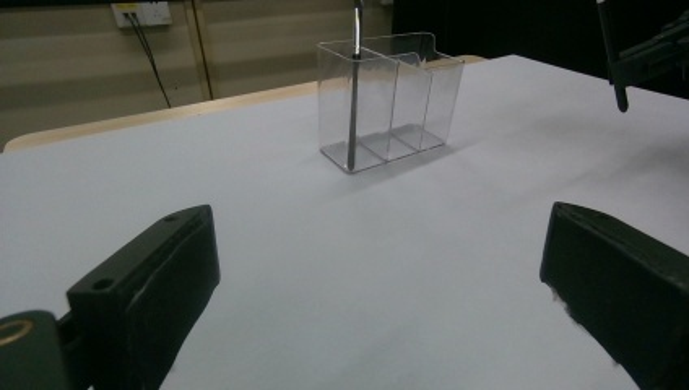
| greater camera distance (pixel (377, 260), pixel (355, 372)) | Pixel (377, 260) |
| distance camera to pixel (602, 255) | 3 inches |
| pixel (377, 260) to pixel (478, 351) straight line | 3 inches |
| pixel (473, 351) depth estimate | 7 inches |
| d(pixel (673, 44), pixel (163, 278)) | 15 inches |
